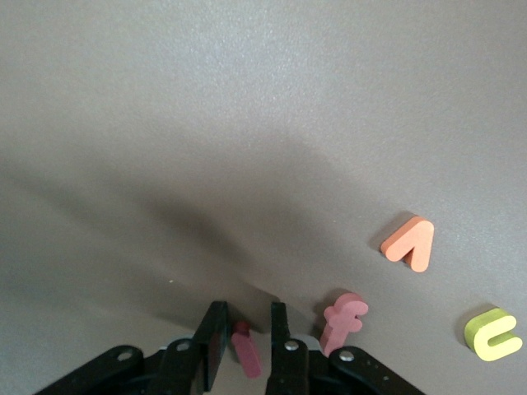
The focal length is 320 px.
Camera distance of the pink f-shaped letter (centimetres)? Return JSON. Answer: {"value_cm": 15.2}
What does the pink f-shaped letter measure across (centimetres)? Return JSON. Answer: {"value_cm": 1.6}
